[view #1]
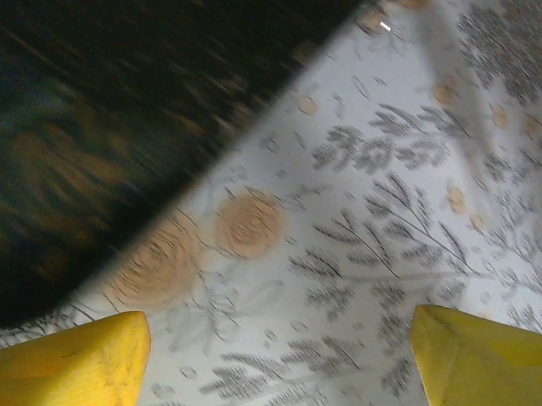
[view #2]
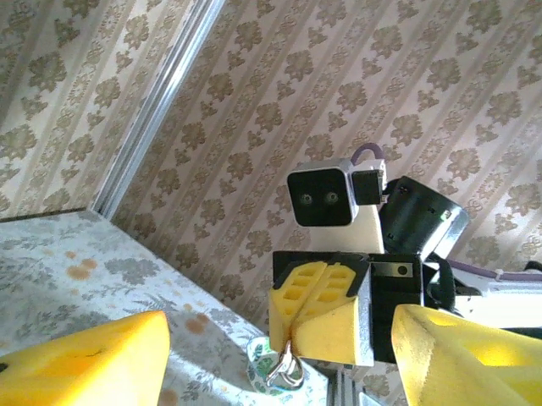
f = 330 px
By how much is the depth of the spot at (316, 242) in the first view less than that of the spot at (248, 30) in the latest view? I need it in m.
0.621 metres
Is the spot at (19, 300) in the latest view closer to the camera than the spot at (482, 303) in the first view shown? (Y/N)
N
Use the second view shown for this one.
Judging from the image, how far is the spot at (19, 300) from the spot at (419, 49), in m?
About 0.868 metres
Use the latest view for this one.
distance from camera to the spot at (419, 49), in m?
About 0.702 metres
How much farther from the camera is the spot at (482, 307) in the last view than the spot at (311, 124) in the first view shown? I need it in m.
0.177 metres
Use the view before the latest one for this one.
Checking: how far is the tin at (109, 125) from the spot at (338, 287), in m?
About 0.118 metres
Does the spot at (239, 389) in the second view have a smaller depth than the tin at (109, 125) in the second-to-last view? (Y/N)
N
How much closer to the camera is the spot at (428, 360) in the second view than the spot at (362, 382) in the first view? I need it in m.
0.075 metres
